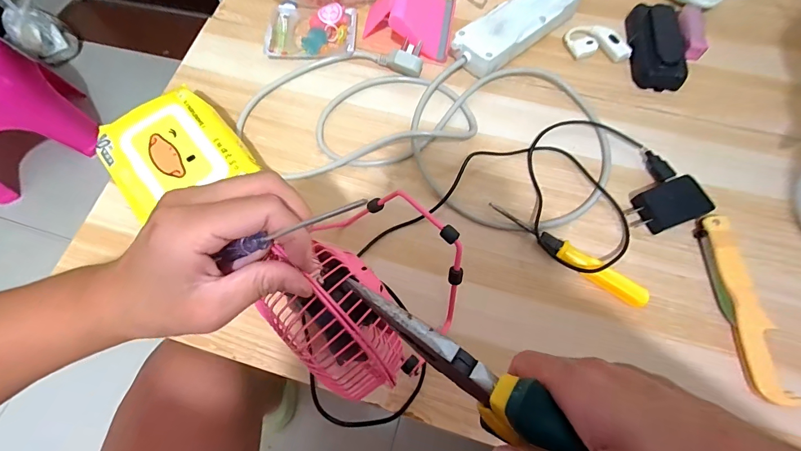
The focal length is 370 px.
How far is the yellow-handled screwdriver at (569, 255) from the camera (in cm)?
33.2
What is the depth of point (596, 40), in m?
0.412
